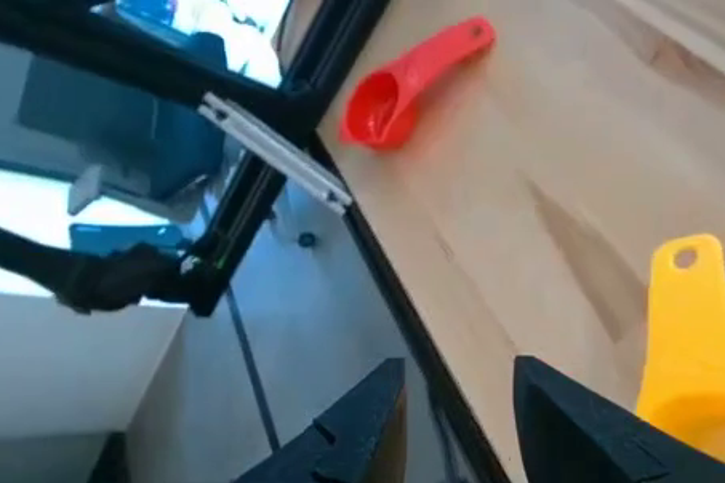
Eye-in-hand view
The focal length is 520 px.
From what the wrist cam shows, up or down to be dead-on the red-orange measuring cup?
Move the hand up.
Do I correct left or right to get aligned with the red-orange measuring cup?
Looks like left.
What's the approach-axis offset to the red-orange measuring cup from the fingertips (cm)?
34.0 cm forward.
